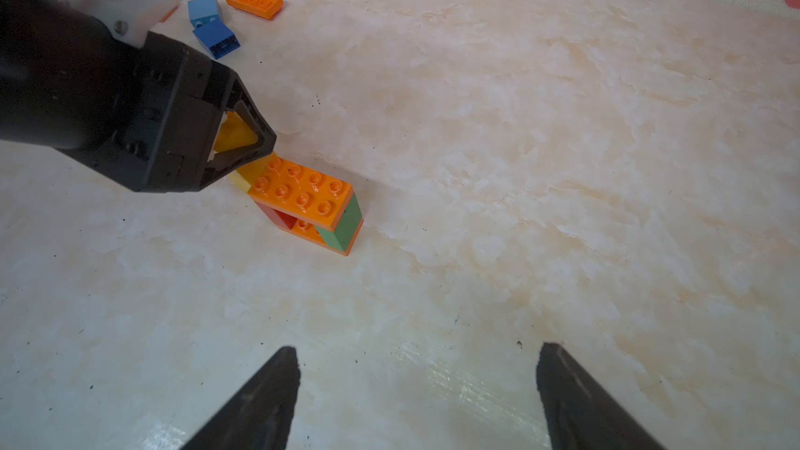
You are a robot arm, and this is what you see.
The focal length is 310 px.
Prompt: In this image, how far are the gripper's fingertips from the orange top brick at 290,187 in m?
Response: 0.153 m

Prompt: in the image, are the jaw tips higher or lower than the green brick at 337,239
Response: lower

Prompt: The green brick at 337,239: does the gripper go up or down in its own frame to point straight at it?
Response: down

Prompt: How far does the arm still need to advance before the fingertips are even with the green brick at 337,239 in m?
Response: 0.120 m

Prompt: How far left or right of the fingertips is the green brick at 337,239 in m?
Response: left by 0.057 m

